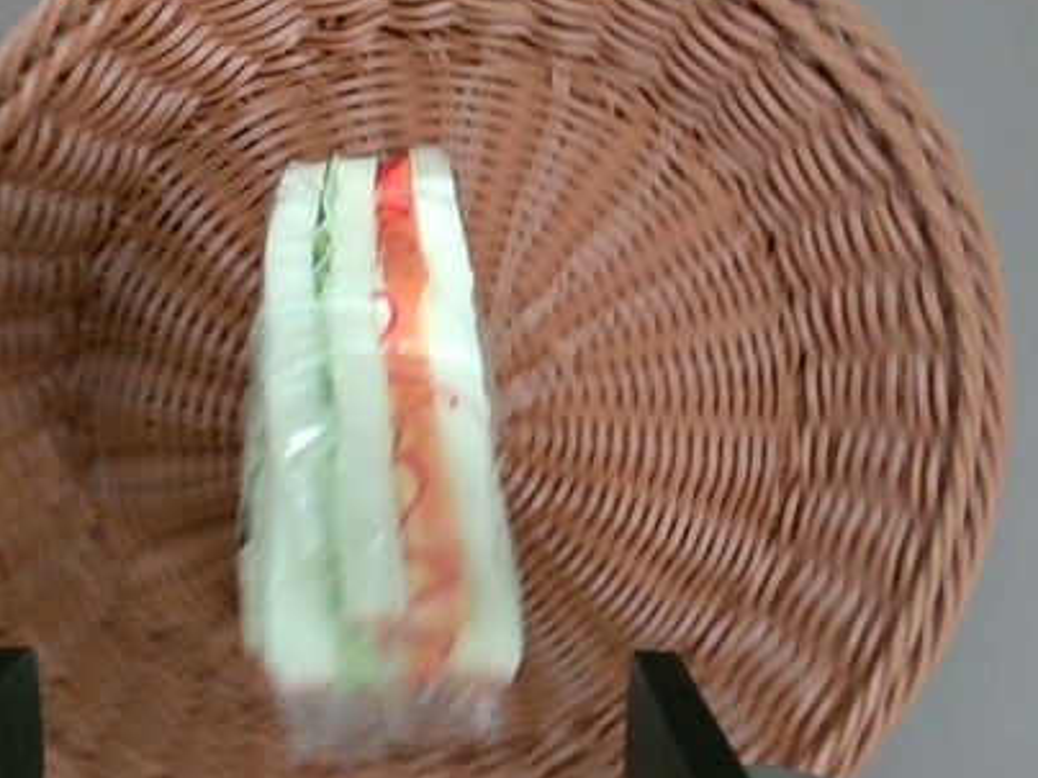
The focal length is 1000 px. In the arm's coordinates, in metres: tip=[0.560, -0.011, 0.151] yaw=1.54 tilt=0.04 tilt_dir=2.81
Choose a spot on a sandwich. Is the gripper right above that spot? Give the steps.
Sandwich: at (371, 463)
Going straight down, the gripper lands at: (347, 621)
Gap right in the picture ≈ 0.004 m
Gap up in the picture ≈ 0.024 m
Picture right, in the arm's axes = (cos(yaw), sin(yaw)) = (cos(1.54), sin(1.54)) = (0.031, 1.000)
Picture up, in the arm's axes = (-sin(yaw), cos(yaw)) = (-1.000, 0.031)
Move = gap right × picture right + gap up × picture up = 0.004 × (0.031, 1.000) + 0.024 × (-1.000, 0.031) = (-0.024, 0.005) m
Goal = tip + move = (0.560, -0.011) + (-0.024, 0.005) = (0.536, -0.006) m
Length of the move = √((-0.024)² + 0.005²) = 0.025 m
Lined up (within 0.02 m)? 0.025 ≥ 0.02, so no
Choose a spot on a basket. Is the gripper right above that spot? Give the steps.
Basket: at (743, 360)
Going straight down, the gripper lands at: (347, 621)
Gap right in the picture ≈ 0.113 m
Gap up in the picture ≈ 0.030 m
Picture right, in the arm's axes = (cos(yaw), sin(yaw)) = (cos(1.54), sin(1.54)) = (0.031, 1.000)
Picture up, in the arm's axes = (-sin(yaw), cos(yaw)) = (-1.000, 0.031)
Move = gap right × picture right + gap up × picture up = 0.113 × (0.031, 1.000) + 0.030 × (-1.000, 0.031) = (-0.026, 0.114) m
Goal = tip + move = (0.560, -0.011) + (-0.026, 0.114) = (0.534, 0.103) m
Length of the move = √((-0.026)² + 0.114²) = 0.117 m
Lined up (within 0.02 m)? 0.117 ≥ 0.02, so no
